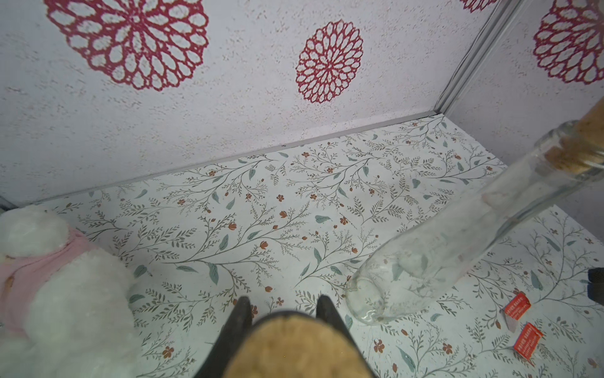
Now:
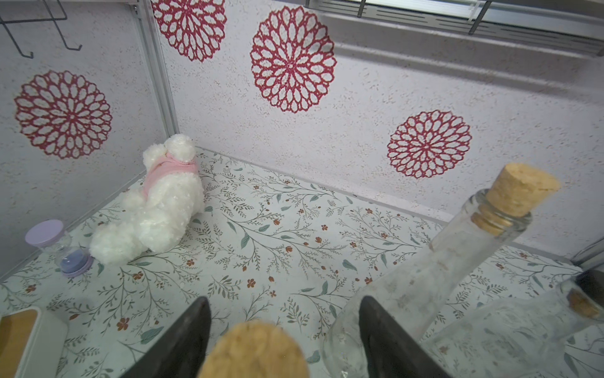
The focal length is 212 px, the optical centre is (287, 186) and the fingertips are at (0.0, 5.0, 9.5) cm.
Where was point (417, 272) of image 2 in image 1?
[470, 220]
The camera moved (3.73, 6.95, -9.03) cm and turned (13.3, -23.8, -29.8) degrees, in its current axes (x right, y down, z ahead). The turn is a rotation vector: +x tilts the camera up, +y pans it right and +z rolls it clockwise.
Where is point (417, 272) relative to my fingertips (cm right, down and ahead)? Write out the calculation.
Same point in image 1: (470, 220)
Lens distortion: small
With the camera's turn undone = (470, 220) rotated by (-13.3, 23.8, 29.8) degrees = (681, 540)
Parallax in y = 540 - 272 = 268 px
Pixels from centre = 540 - 186 = 354 px
Depth = (focal length × move down - pixels from centre × move ahead) / parallax = (212 × 6.95 - 354 × (-9.03)) / 268 = (1473.4 - (-3196.62)) / 268 = 4670.02 / 268 = 17.4 cm
Right of the camera ≈ 10.8 cm
Down from the camera ≈ 6.6 cm
Offset = (right, down, depth) - fingertips = (10.8, 6.6, 17.4) - (0.0, 5.0, 9.5) = (10.8, 1.6, 7.9) cm
Would closing now pinch that exact spot? no
